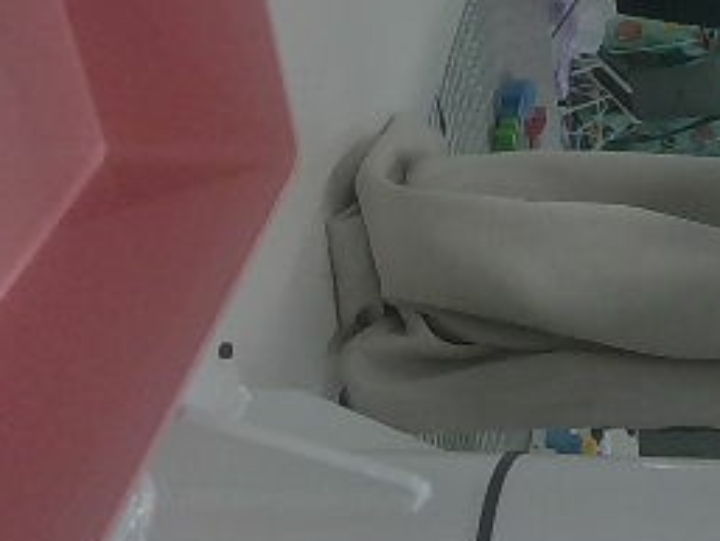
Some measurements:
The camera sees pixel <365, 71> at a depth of 114 cm.
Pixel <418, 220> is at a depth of 99 cm.
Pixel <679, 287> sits 97 cm from the camera.
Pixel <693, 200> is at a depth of 104 cm.
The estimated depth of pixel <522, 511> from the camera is 66 cm.
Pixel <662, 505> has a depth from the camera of 64 cm.
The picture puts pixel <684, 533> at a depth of 63 cm.
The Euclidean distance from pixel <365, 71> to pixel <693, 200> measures 31 cm.
